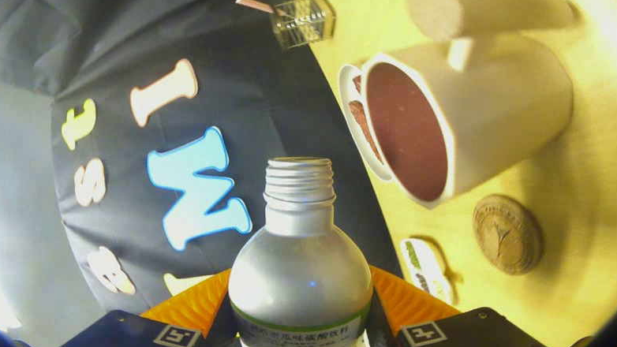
Which one is closer to the lens, point x=265, y=63 or point x=458, y=116, in this image?
Answer: Point x=458, y=116.
Give a pixel on the uncapped bottle, and its distance along the optical axis in inches.
Answer: x=299, y=280, 3.5 inches
Find the white cup and give the pixel.
Answer: x=484, y=115
